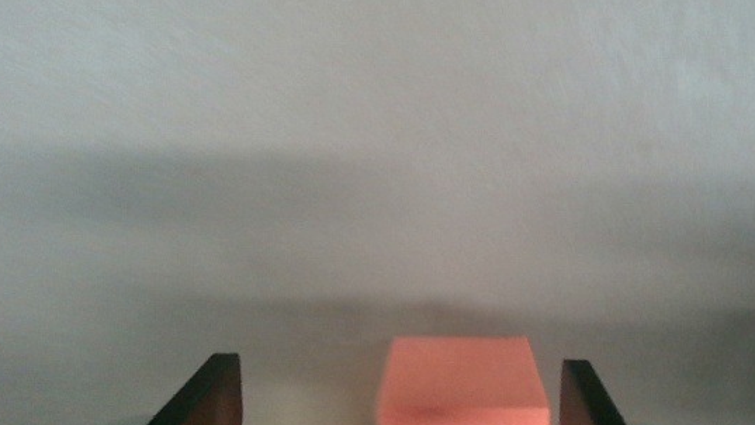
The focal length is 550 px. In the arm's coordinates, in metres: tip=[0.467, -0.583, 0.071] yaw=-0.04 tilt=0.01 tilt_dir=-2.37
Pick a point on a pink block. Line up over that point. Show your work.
Pink block: pixel (461, 413)
Spot straight below the gripper: (414, 303)
Gap right in the image ≈ 0.018 m
Gap up in the image ≈ -0.014 m
Image right, in the arm's axes = (cos(yaw), sin(yaw)) = (cos(-0.04), sin(-0.04)) = (0.999, -0.040)
Image up, in the arm's axes = (-sin(yaw), cos(yaw)) = (0.040, 0.999)
Move = gap right × image right + gap up × image up = 0.018 × (0.999, -0.040) + (-0.014) × (0.040, 0.999) = (0.017, -0.015) m
Goal = tip + move = (0.467, -0.583) + (0.017, -0.015) = (0.484, -0.598) m
Length of the move = √(0.017² + (-0.015)²) = 0.023 m
Lined up before moving (within 0.02 m)? 0.023 ≥ 0.02, so no
